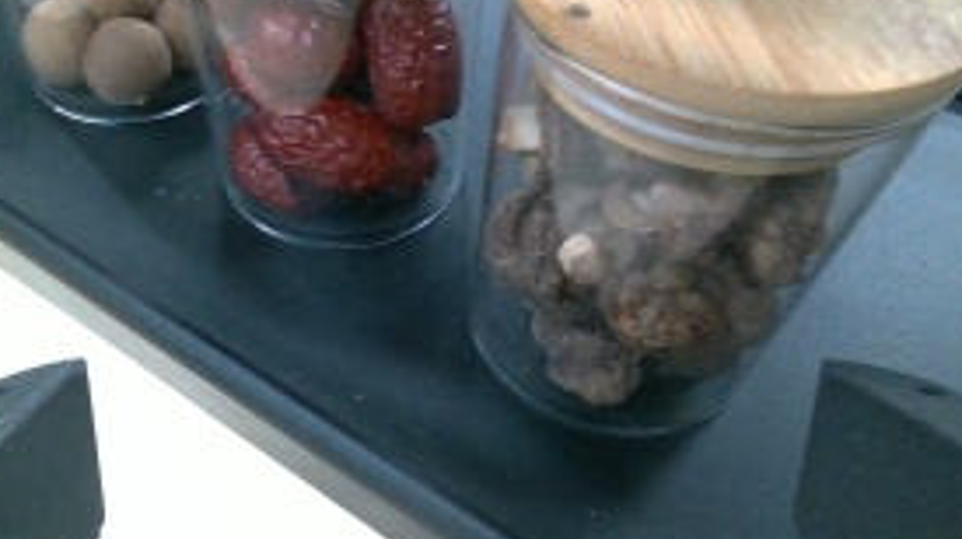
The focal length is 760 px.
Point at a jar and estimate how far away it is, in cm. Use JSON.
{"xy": [334, 1], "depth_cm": 14.4}
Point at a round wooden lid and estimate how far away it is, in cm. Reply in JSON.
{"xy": [792, 22], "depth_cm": 9.6}
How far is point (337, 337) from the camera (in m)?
0.173
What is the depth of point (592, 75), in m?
0.097
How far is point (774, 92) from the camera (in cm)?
8.8
